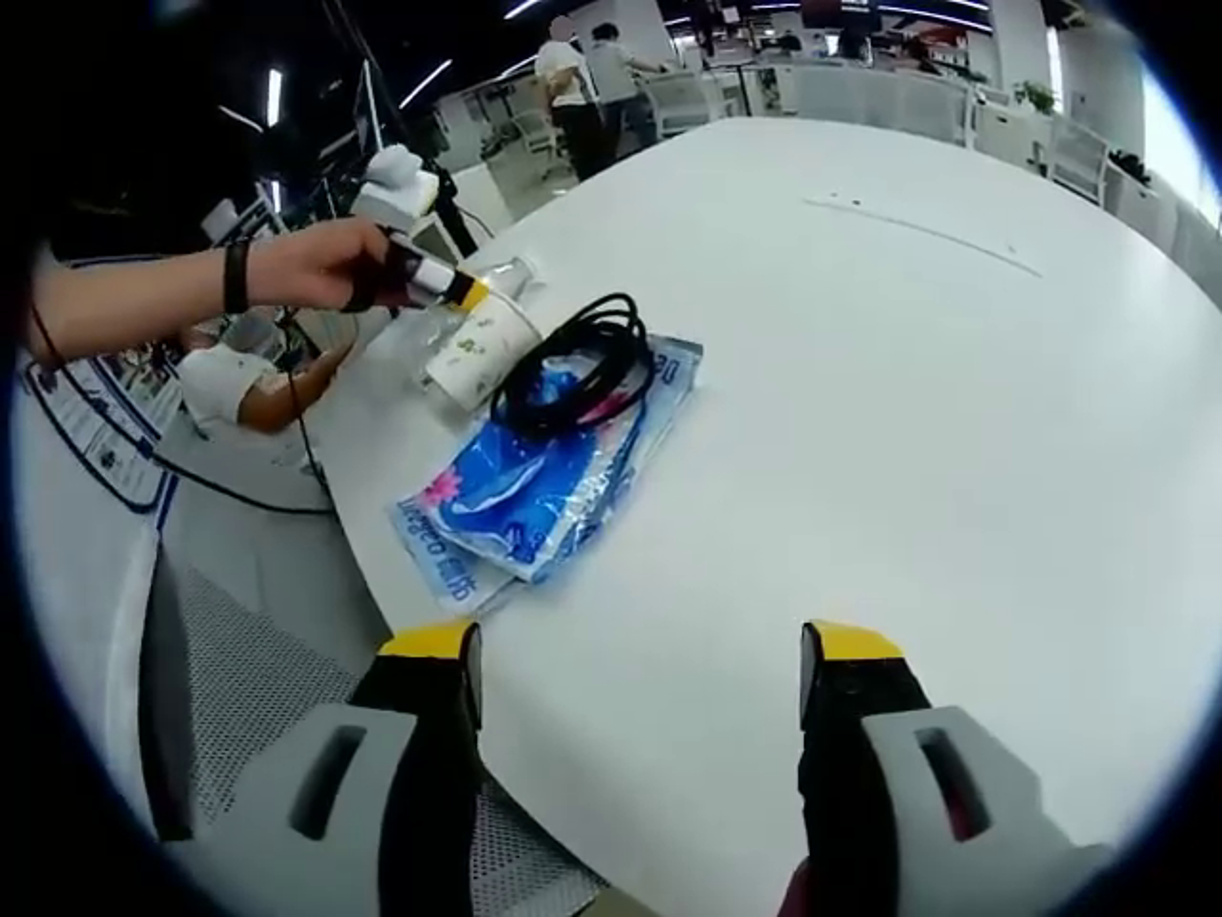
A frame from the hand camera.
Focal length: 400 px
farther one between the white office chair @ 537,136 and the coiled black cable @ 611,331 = The white office chair.
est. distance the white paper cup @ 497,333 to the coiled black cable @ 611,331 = 88 mm.
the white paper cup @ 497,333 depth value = 277 mm.
